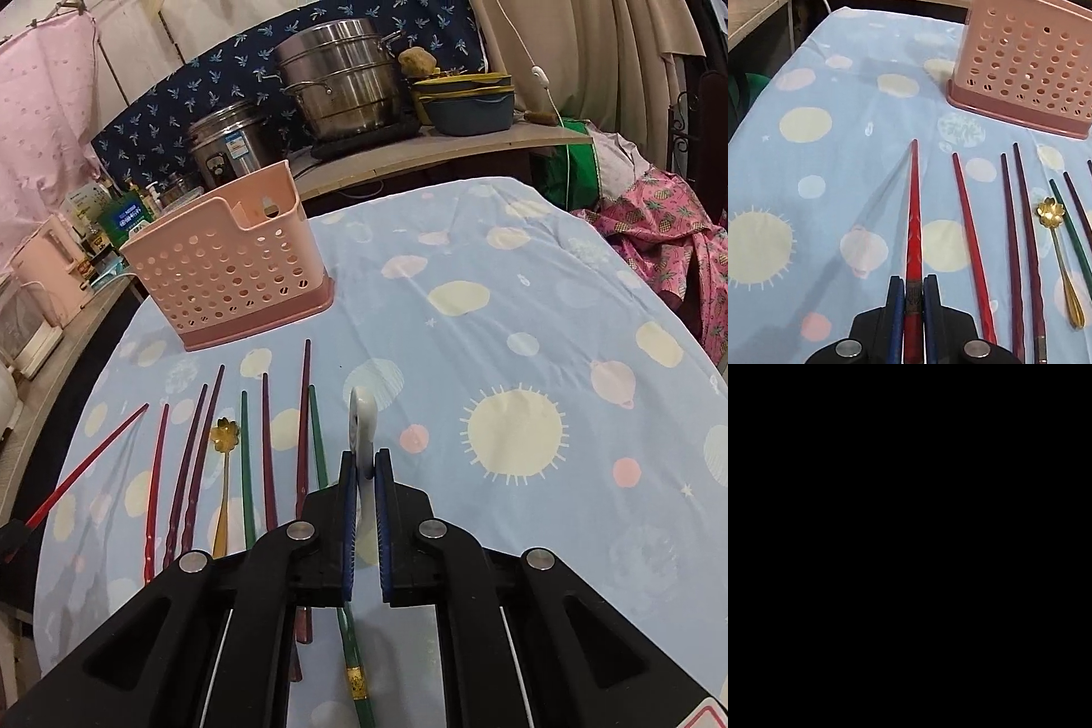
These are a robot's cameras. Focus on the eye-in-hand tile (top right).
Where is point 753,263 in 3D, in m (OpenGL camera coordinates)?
(-0.114, -0.058, -0.213)

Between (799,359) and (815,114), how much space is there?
233 millimetres

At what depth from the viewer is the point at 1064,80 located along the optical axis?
1.029 feet

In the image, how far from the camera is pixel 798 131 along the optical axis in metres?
0.304

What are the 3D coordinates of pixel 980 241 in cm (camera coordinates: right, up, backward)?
(5.6, -4.6, -25.1)

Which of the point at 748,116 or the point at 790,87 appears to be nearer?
the point at 748,116

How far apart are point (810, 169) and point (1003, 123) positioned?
0.214 m

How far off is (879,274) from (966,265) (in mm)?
65

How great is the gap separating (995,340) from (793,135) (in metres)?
0.249

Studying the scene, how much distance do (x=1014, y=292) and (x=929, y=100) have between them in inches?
8.90

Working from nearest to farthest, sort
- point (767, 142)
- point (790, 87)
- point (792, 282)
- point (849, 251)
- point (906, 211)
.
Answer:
point (792, 282)
point (849, 251)
point (906, 211)
point (767, 142)
point (790, 87)

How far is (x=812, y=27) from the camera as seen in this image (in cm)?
75.1

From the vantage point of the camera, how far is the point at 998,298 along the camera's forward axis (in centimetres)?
22.1

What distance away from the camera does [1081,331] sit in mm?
207

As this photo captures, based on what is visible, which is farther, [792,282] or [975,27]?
[975,27]

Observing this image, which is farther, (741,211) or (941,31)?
(941,31)

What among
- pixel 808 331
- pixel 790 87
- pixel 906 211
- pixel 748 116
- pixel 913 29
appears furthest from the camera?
pixel 913 29

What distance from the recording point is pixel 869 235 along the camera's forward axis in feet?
0.794

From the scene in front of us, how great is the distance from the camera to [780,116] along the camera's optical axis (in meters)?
0.316

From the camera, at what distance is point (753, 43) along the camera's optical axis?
65.1 cm

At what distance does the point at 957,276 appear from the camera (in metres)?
0.229

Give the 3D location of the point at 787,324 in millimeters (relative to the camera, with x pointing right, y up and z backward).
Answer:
(-80, -92, -189)

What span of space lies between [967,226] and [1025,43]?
0.191 meters
